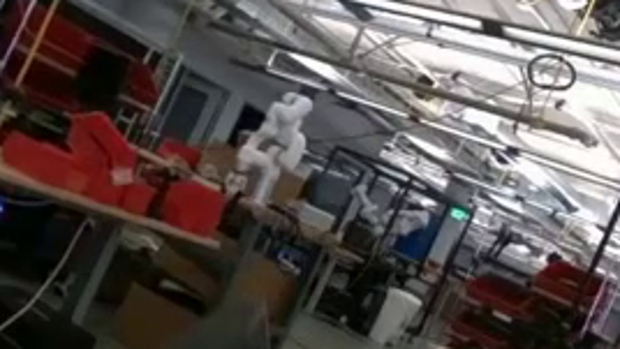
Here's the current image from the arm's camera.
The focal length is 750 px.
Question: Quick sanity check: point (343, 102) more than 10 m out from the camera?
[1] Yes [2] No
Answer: [2]

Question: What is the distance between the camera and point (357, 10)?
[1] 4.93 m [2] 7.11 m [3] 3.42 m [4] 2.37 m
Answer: [1]

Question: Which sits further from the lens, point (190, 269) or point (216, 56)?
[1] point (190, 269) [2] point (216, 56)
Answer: [2]

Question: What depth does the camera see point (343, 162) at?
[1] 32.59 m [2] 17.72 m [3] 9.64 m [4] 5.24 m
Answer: [4]

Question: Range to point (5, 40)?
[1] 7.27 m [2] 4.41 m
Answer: [2]

